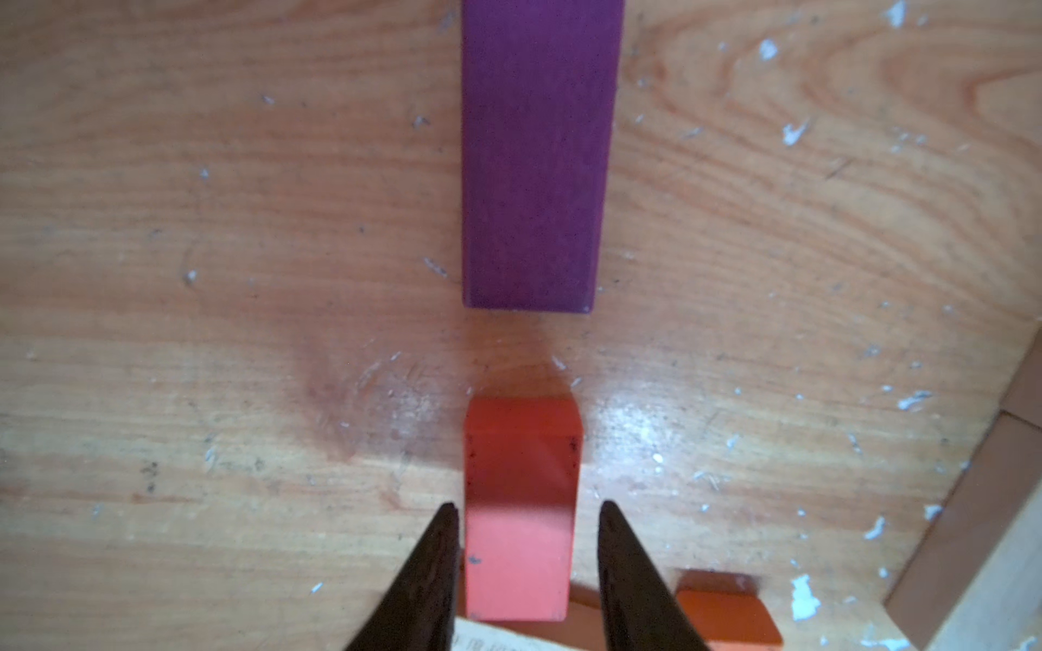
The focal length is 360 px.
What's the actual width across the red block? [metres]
0.027
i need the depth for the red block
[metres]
0.089
